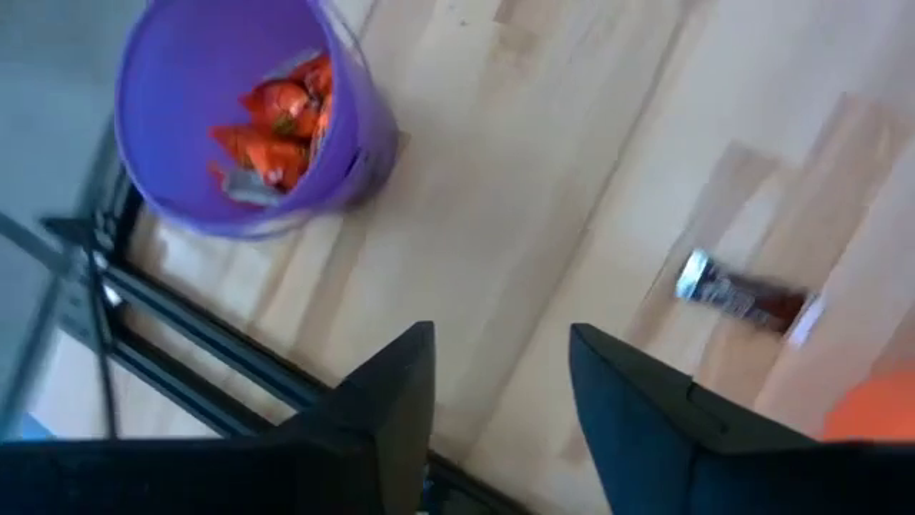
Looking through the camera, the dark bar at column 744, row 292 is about 28.0 cm away.
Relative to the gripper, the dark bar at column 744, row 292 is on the right.
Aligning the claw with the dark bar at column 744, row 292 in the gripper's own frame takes 16.2 cm right and 5.8 cm down.
